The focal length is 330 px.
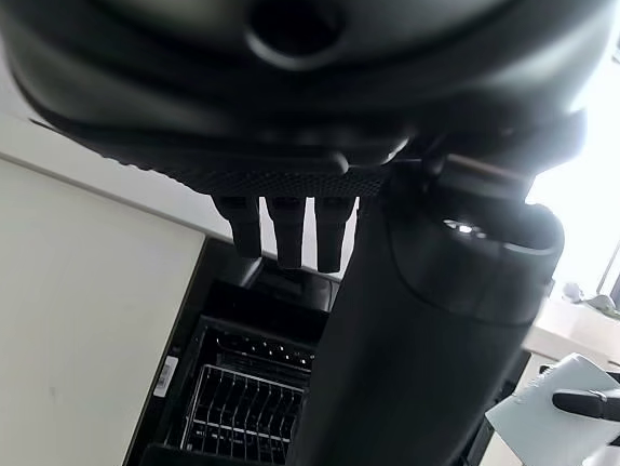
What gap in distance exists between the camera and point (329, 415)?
7.8 centimetres

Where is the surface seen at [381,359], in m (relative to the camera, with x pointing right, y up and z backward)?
(0.015, -0.027, -0.068)

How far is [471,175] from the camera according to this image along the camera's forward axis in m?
0.059

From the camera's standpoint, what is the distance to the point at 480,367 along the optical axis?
0.207 feet

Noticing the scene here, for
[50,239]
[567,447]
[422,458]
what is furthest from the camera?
[50,239]

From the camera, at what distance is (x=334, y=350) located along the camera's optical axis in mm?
78

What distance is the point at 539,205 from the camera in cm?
6.1

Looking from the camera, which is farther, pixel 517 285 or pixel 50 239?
pixel 50 239

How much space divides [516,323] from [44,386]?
1.899 feet

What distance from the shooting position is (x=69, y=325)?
0.436m

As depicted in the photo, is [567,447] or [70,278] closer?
[567,447]

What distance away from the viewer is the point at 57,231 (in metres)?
0.417

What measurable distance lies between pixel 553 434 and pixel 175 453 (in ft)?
1.592

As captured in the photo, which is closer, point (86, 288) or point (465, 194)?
point (465, 194)

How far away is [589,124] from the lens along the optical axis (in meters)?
0.061

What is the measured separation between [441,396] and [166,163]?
73 millimetres

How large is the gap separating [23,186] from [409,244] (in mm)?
499

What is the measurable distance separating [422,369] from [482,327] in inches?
0.58

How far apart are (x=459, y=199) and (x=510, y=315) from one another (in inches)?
0.95

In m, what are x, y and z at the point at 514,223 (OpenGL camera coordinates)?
(0.039, 0.002, -0.060)

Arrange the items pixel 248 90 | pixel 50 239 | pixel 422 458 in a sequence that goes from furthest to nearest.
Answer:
pixel 50 239 > pixel 422 458 > pixel 248 90

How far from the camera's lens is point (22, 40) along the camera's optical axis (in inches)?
1.82

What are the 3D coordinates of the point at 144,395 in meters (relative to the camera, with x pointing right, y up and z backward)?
(-0.237, -0.233, -0.470)
